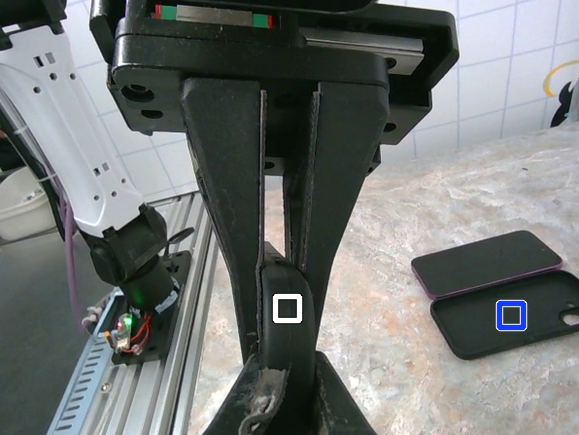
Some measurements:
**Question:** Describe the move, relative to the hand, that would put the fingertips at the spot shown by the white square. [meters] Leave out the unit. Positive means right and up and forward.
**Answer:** (-0.001, 0.021, -0.001)

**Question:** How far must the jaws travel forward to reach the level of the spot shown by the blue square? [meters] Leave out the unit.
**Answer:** 0.231

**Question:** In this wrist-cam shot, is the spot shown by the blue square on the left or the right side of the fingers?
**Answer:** right

